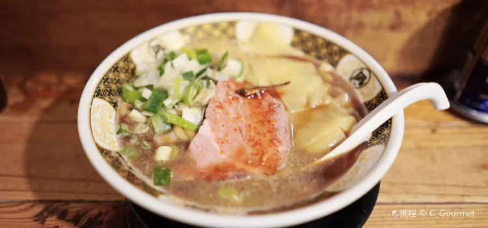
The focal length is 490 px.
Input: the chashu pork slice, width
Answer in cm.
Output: 6.9 centimetres
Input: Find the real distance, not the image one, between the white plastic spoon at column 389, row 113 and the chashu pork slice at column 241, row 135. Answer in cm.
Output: 9.9 centimetres
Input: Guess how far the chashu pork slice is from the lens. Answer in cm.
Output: 33.3 centimetres
